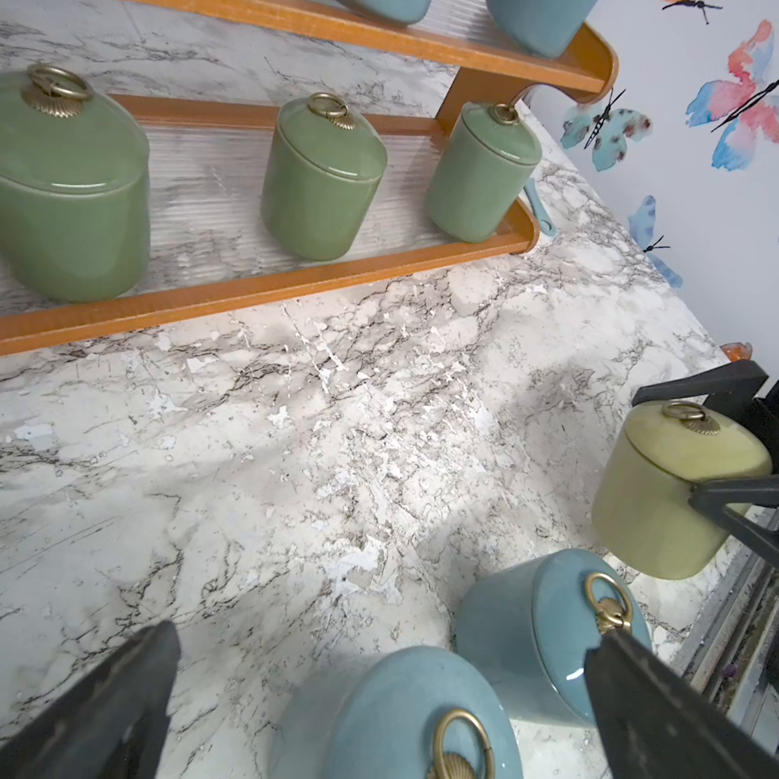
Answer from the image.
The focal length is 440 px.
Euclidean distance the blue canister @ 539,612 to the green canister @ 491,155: 32 cm
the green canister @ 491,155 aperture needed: 7 cm
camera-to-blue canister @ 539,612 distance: 20 cm
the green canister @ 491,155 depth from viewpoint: 36 cm
